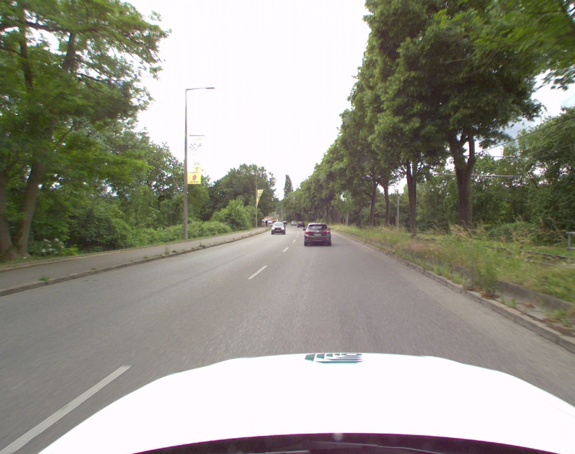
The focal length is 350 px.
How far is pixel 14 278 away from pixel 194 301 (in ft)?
19.3

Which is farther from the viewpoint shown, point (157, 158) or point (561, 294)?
point (157, 158)

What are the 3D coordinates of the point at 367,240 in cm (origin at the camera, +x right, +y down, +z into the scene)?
(556, 94, 2340)

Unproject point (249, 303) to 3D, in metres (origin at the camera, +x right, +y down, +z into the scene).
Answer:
(-0.68, 1.44, 6.86)

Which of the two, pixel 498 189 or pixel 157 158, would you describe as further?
pixel 157 158

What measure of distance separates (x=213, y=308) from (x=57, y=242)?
10.8 meters

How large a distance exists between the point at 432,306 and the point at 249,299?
11.5 ft

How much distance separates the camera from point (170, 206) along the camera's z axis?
53.5 meters

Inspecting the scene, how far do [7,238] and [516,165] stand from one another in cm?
3872

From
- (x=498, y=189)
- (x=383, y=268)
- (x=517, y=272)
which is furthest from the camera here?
(x=498, y=189)

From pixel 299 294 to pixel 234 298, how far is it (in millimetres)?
1345

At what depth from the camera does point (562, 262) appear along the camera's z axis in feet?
14.0

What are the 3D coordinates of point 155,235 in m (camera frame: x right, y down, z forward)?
(-8.44, 0.57, 24.37)

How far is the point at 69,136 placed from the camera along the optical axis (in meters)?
15.3

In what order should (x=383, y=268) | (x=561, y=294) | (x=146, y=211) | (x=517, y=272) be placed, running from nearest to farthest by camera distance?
1. (x=561, y=294)
2. (x=517, y=272)
3. (x=383, y=268)
4. (x=146, y=211)

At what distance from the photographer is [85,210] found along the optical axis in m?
17.9

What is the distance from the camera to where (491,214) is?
3775 cm

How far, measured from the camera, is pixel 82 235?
18.6 meters

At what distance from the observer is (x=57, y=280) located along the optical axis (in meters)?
10.2

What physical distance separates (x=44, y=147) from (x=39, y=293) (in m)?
6.26

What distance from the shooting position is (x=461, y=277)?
24.8ft

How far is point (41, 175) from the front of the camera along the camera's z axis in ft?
47.1

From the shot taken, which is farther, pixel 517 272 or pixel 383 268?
pixel 383 268
